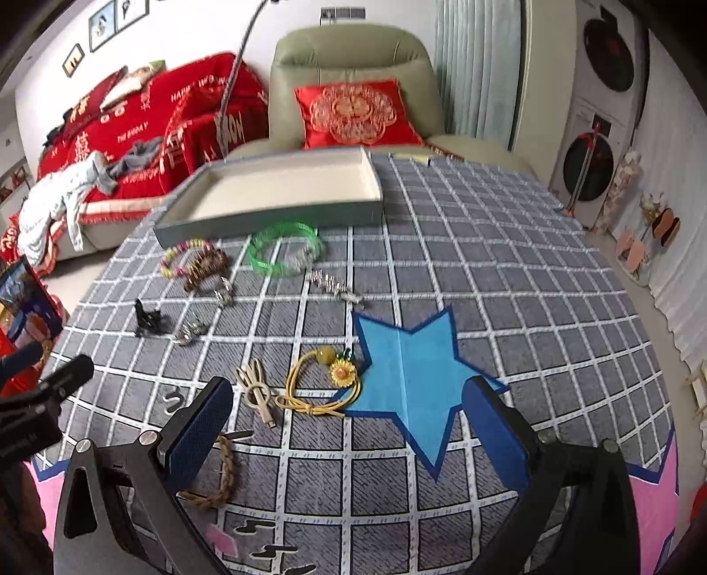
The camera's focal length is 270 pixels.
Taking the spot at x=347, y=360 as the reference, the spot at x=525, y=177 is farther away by 26.3 centimetres.
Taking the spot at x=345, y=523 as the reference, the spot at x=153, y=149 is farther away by 77.9 centimetres.
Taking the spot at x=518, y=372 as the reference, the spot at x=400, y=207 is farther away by 15.6 centimetres.
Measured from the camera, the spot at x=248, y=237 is 29.9 centimetres away.
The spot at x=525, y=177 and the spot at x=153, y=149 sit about 145.9 centimetres from each other.
